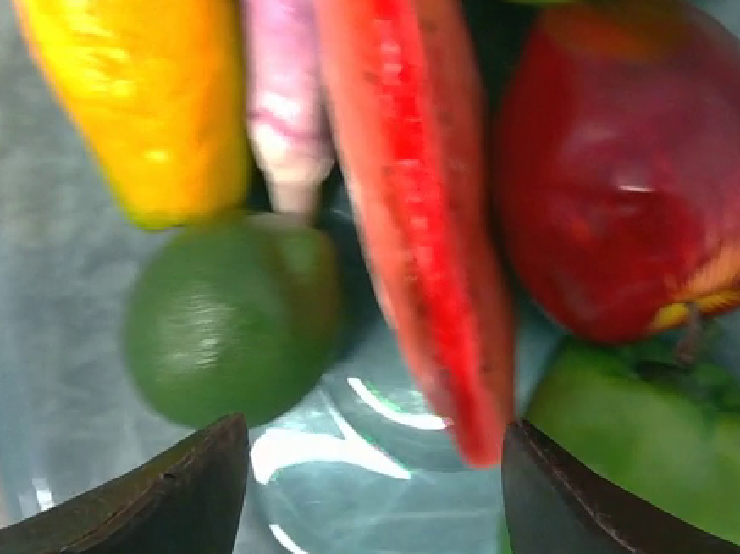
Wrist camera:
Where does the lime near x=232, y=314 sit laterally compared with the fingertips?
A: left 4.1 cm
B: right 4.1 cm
A
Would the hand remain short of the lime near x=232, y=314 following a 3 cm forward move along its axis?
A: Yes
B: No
A
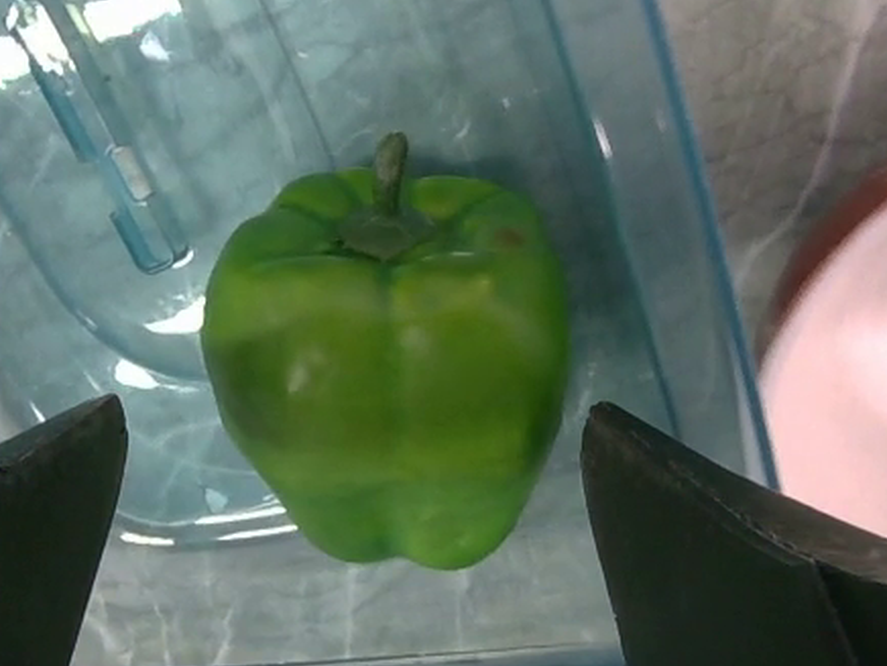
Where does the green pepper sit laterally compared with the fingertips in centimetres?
right 0.7 cm
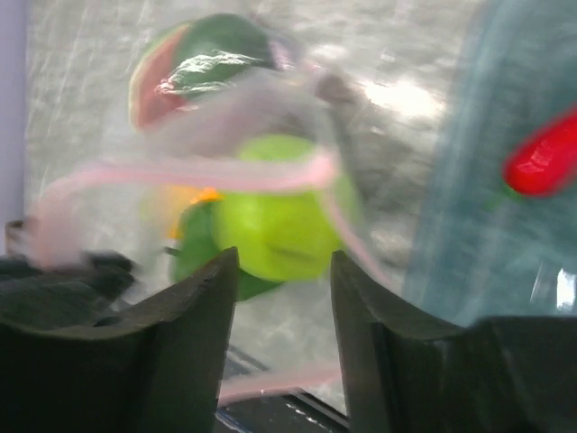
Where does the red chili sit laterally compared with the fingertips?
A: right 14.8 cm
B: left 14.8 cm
A
